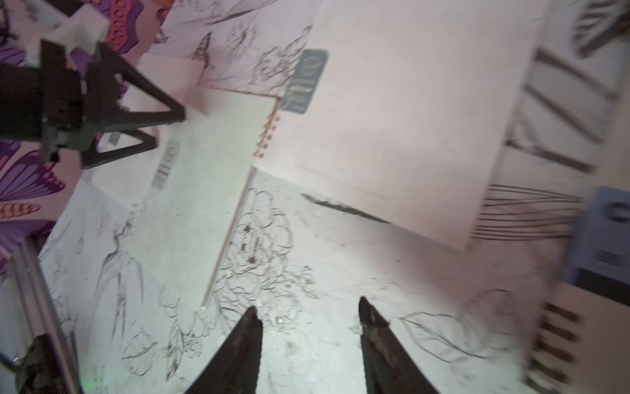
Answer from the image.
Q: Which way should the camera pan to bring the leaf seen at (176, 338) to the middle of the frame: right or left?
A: Left
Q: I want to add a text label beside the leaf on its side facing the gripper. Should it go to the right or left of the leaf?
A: Right
